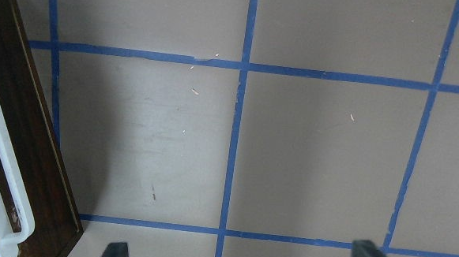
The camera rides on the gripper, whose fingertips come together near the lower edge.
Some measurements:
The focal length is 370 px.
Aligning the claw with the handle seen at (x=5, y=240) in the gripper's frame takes 212 millimeters left and 76 millimeters down.
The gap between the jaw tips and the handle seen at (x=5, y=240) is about 285 millimeters.
